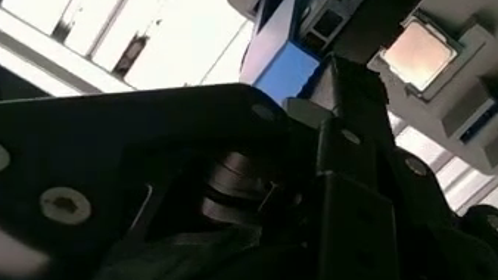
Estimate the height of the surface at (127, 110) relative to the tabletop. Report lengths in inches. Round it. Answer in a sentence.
It's 9 inches up.

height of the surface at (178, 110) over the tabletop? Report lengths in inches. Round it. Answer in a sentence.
It's 9 inches up.

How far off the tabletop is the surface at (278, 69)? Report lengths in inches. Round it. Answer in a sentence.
It's 6 inches up.

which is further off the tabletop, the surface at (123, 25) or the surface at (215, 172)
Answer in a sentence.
It's the surface at (215, 172).

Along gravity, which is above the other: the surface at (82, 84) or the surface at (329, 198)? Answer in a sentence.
It's the surface at (329, 198).

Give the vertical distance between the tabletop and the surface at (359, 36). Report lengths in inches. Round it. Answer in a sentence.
Its height is 6 inches.

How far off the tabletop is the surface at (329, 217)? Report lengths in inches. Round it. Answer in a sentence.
Its height is 10 inches.

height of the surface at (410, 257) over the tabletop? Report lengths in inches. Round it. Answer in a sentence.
Its height is 10 inches.

